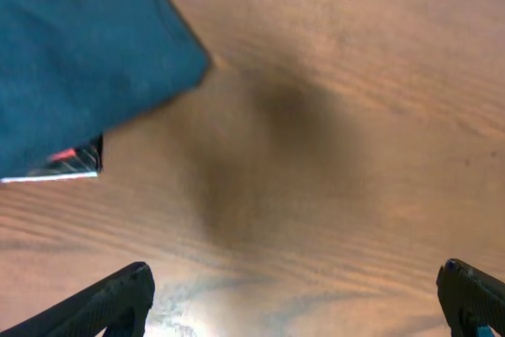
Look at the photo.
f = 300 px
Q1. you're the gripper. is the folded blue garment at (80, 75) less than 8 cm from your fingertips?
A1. no

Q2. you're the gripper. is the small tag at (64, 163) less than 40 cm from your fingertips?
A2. yes

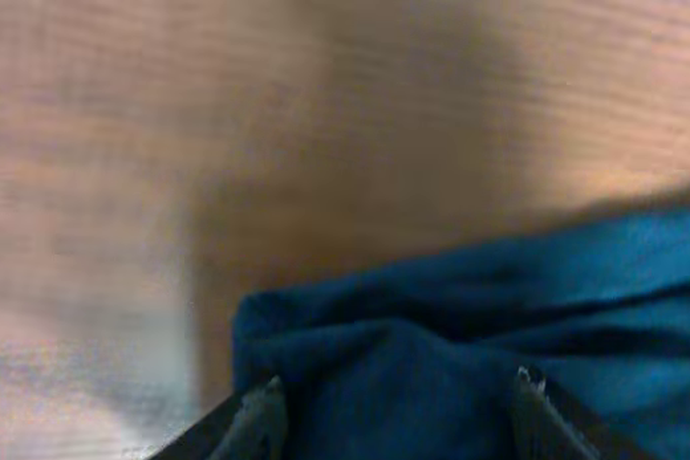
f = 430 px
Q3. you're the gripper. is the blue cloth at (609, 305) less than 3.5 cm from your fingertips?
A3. no

